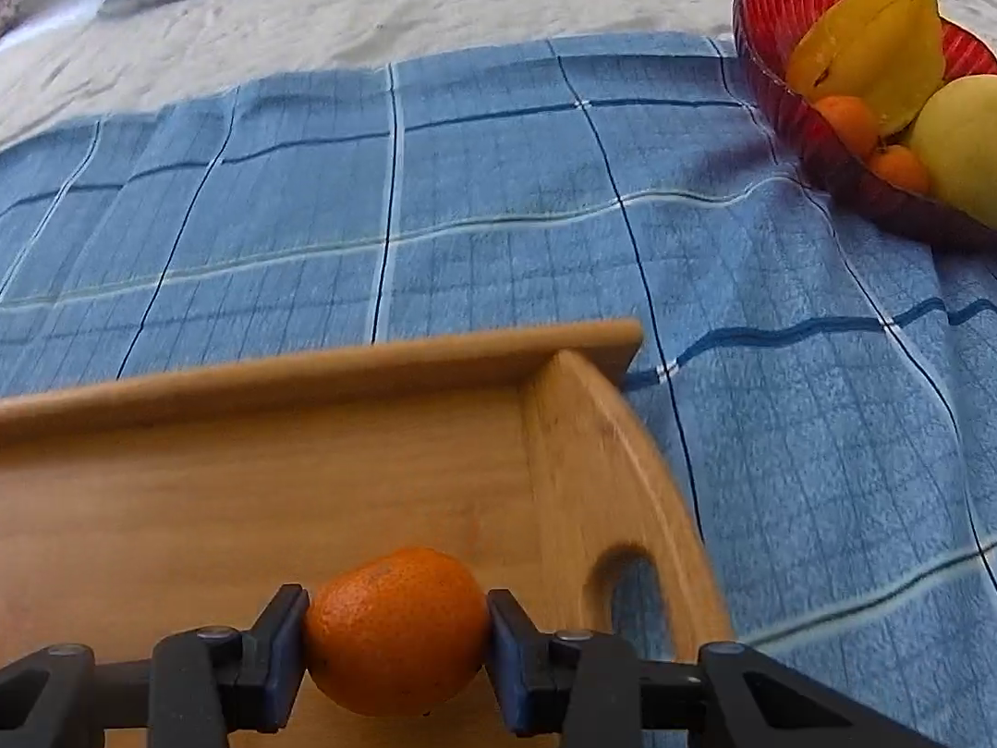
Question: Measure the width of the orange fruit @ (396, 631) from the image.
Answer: about 1.4 inches

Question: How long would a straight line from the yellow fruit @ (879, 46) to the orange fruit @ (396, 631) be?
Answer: about 14.6 inches

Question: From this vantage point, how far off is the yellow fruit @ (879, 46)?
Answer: about 9.9 inches

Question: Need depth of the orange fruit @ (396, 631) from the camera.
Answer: about 4.5 inches

